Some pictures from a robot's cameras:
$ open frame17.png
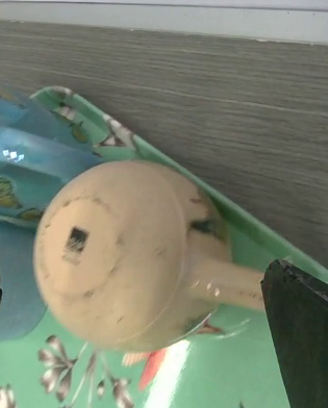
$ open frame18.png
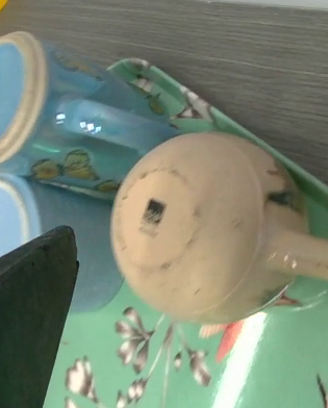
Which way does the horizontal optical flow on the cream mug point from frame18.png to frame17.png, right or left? left
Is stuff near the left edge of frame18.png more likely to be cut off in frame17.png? yes
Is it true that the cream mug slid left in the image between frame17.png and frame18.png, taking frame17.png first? no
